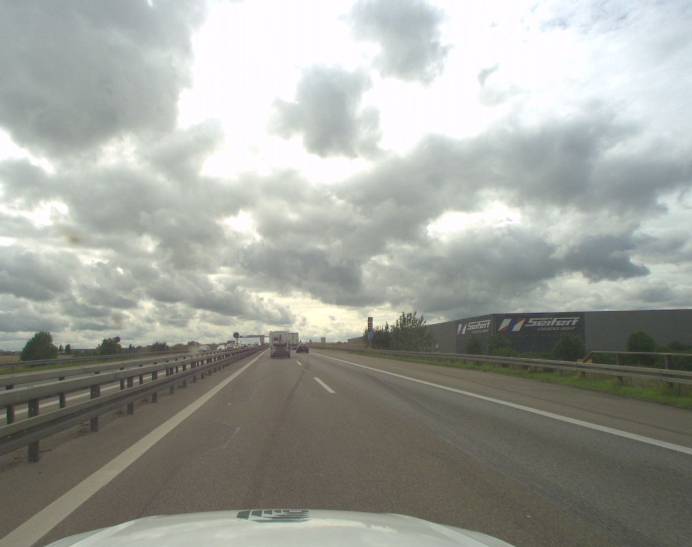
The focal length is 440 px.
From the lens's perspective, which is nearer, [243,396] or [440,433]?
[440,433]

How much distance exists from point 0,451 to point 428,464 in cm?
483

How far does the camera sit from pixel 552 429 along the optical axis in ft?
25.5

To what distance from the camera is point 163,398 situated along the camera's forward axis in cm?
1154

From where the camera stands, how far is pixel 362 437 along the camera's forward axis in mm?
6763

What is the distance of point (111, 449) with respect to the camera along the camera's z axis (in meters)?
5.57

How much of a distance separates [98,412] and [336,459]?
405cm

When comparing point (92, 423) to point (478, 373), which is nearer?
point (92, 423)

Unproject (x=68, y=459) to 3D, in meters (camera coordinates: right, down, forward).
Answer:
(-3.66, 2.39, 5.01)

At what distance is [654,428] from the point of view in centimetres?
818

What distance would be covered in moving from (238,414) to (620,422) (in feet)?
23.4

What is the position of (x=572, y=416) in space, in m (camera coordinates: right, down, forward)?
(4.38, 2.82, 9.31)

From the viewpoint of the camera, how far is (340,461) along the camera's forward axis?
526 cm

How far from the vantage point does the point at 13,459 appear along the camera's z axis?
16.2 ft

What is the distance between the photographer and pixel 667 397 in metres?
12.1

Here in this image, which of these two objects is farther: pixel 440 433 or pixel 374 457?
pixel 440 433

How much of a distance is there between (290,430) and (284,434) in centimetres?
37

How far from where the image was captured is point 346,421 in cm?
809

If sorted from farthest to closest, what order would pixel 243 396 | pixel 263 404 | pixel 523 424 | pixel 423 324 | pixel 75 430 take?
pixel 423 324 > pixel 243 396 > pixel 263 404 > pixel 523 424 > pixel 75 430

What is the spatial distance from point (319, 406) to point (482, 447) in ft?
15.2

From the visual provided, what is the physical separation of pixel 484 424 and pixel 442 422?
706mm

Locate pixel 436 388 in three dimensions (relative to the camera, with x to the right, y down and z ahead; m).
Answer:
(2.83, 3.66, 14.51)

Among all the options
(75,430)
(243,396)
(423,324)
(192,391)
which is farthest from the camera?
(423,324)
